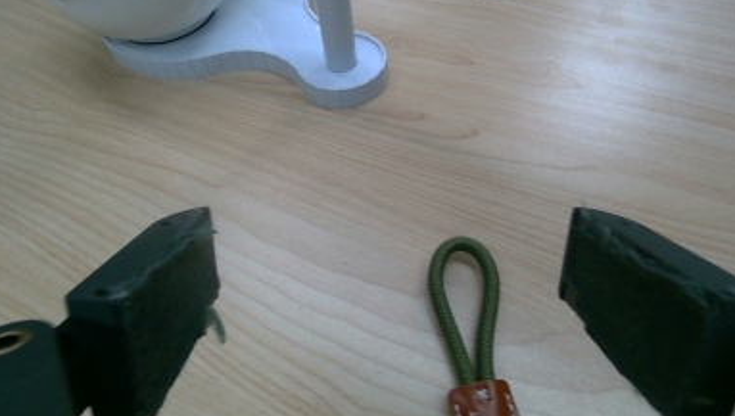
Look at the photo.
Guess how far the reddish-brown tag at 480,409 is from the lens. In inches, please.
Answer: 6.3 inches
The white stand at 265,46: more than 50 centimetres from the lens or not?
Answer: No
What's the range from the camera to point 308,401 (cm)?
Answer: 17.4 centimetres
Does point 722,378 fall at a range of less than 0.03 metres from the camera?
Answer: No
